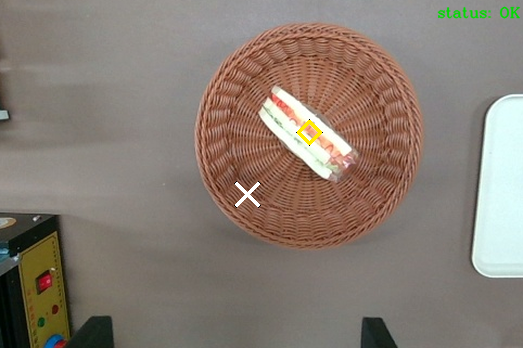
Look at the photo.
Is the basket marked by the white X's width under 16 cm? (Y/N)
N
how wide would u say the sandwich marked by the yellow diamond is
From the image, the width of the sandwich marked by the yellow diamond is estimated at 5.1 cm.
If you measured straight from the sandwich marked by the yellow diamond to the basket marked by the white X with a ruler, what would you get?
The sandwich marked by the yellow diamond and the basket marked by the white X are 15.2 cm apart.
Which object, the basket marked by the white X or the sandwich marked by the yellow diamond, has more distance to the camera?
Depth comparison of the basket marked by the white X and the sandwich marked by the yellow diamond: the farther is the basket.
